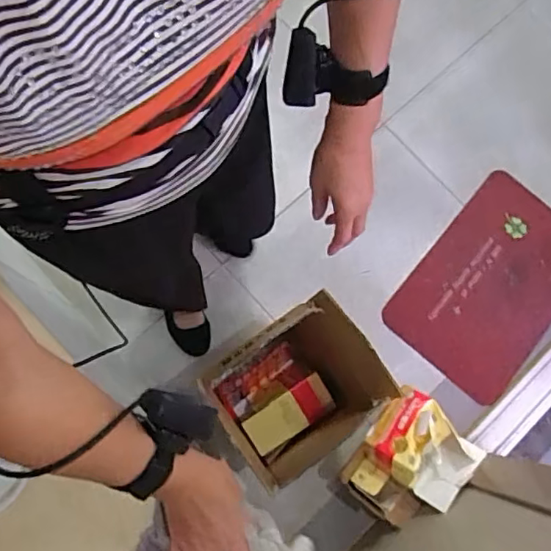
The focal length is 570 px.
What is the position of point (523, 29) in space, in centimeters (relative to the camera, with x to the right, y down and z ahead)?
(78.0, -77.6, 179.4)

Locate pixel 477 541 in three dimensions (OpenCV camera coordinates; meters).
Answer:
(0.362, 0.477, 1.024)

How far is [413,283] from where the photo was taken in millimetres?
1516

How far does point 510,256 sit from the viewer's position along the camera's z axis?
153.8 cm

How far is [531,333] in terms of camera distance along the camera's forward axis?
1499 mm

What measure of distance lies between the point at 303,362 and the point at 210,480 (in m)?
0.781

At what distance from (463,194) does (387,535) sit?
0.899m

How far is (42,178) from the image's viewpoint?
411 mm

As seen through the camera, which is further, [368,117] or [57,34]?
[368,117]

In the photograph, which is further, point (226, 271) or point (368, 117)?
point (226, 271)

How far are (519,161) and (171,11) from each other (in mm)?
1503

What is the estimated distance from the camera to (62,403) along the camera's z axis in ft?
1.308

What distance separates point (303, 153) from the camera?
138.8 cm

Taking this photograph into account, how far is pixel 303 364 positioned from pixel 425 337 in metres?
0.373

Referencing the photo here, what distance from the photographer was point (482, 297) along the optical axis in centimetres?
151.3

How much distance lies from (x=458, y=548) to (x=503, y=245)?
0.810 m

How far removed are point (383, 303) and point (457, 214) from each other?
32.7 cm

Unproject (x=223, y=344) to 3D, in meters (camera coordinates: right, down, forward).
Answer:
(-0.127, 0.168, 1.394)

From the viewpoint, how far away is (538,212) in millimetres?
1549

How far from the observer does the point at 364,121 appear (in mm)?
580

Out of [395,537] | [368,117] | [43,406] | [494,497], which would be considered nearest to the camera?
[43,406]

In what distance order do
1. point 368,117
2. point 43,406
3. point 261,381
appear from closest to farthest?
point 43,406 < point 368,117 < point 261,381
